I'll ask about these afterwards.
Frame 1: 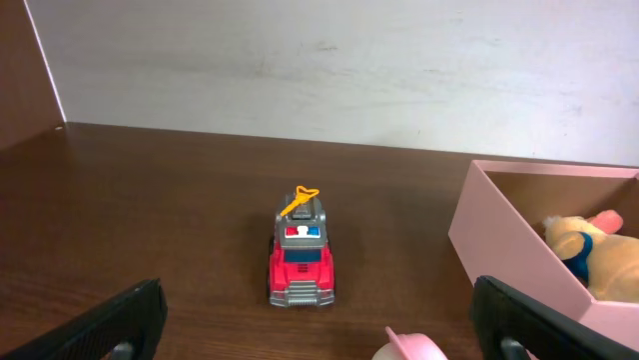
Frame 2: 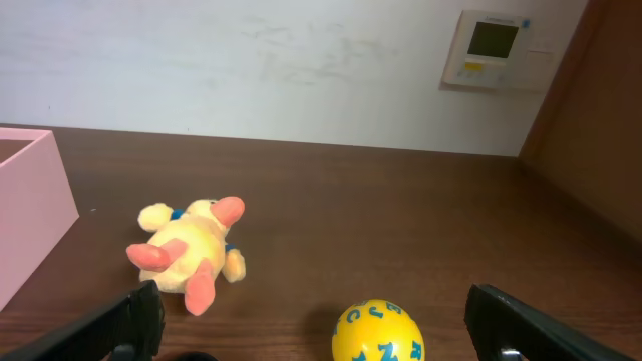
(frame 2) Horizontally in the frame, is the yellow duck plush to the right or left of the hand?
left
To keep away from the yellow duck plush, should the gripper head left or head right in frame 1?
left
